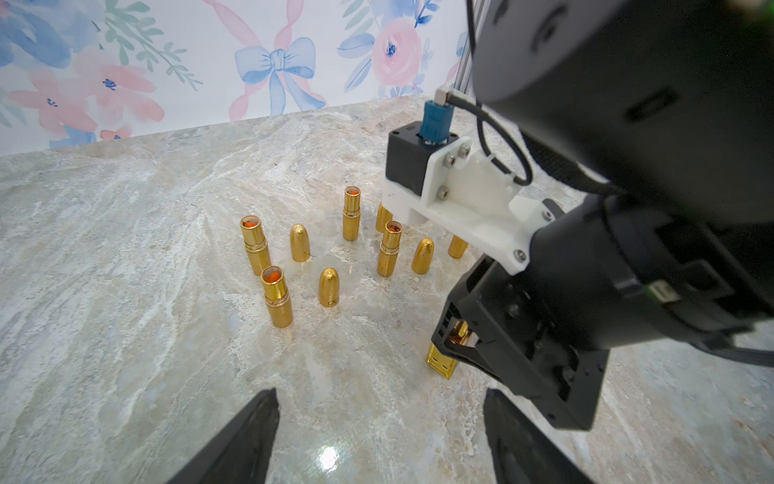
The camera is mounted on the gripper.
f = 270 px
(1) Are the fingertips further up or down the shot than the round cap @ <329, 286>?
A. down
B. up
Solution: A
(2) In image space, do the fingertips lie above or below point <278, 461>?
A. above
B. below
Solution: A
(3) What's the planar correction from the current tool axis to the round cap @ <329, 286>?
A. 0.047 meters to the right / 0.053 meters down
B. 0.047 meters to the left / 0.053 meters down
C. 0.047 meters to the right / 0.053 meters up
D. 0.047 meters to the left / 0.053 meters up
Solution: B
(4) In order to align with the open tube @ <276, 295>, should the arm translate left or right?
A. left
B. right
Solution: A
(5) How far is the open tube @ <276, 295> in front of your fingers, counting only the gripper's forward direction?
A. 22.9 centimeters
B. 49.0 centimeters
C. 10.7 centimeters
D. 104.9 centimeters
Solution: C
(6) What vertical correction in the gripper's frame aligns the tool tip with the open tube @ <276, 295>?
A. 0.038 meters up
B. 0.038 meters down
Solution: B
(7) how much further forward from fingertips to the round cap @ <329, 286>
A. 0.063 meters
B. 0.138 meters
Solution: B
